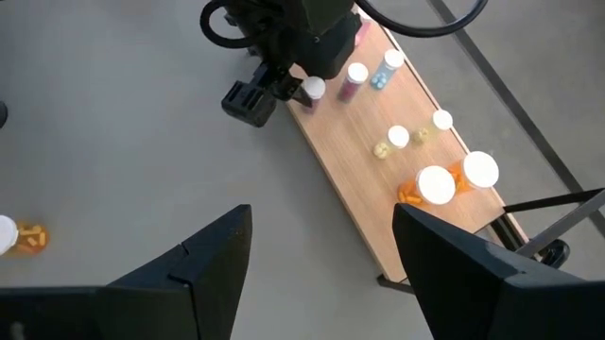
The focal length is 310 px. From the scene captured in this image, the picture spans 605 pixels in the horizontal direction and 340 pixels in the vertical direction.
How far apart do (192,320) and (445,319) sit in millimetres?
61

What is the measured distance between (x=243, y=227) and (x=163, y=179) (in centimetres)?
37.3

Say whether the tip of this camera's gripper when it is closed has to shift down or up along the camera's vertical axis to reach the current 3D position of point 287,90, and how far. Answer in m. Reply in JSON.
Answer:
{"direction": "up", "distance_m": 0.102}

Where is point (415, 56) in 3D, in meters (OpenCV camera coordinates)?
(0.573, -0.565, 1.523)

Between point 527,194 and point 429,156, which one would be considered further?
point 527,194

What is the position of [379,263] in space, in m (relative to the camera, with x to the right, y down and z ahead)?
(0.100, 0.119, 0.388)

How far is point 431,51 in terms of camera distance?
1.544 meters

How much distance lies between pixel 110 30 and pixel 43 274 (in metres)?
0.361

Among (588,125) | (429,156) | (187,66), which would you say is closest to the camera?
(429,156)

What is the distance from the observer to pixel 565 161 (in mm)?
1469

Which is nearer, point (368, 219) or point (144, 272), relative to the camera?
point (144, 272)

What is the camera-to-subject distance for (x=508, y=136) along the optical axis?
4.805ft

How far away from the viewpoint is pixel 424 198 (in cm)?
34.6

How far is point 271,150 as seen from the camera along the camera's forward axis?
1.490 ft

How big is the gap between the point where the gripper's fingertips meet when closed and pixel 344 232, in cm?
33.5

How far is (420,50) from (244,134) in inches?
54.77

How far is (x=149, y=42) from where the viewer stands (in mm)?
477

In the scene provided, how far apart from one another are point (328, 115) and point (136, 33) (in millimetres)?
331

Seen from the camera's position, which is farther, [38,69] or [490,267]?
[38,69]

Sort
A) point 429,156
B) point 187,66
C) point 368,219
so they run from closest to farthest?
point 368,219
point 429,156
point 187,66

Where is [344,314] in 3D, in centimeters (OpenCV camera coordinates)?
(5.8, 19.1, 40.4)

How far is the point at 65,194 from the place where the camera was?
403mm

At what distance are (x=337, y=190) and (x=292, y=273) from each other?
12.6 cm

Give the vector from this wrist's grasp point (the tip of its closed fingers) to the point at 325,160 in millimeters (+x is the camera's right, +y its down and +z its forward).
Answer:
(23, -31, 303)

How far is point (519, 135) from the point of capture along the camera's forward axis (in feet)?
4.842

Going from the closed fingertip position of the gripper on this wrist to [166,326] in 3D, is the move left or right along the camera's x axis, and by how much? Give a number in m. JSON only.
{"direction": "left", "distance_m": 0.033}

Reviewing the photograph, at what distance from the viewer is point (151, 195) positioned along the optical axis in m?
0.416
